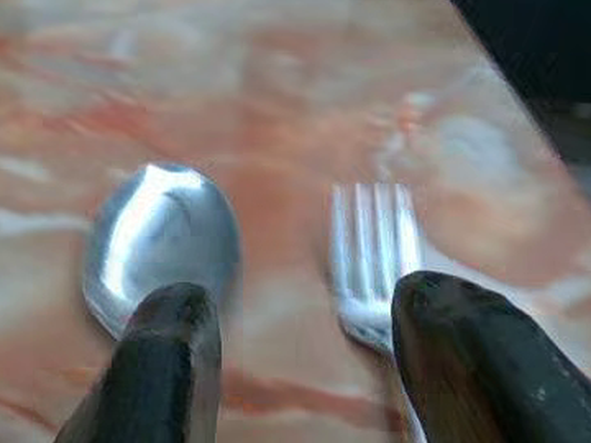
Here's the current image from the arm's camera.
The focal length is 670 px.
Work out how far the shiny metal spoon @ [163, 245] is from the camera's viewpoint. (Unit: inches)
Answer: 6.6
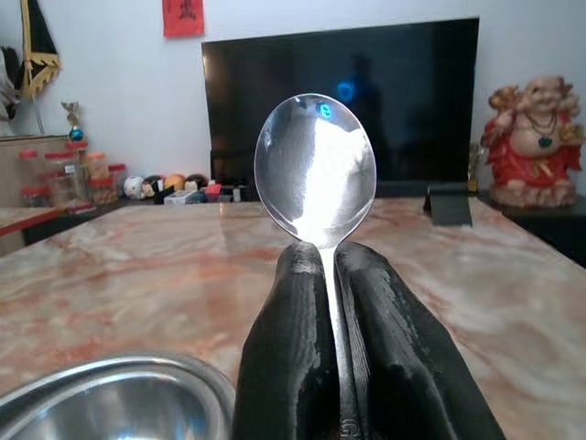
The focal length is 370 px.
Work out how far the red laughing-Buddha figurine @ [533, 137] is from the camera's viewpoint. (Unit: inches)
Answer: 51.9
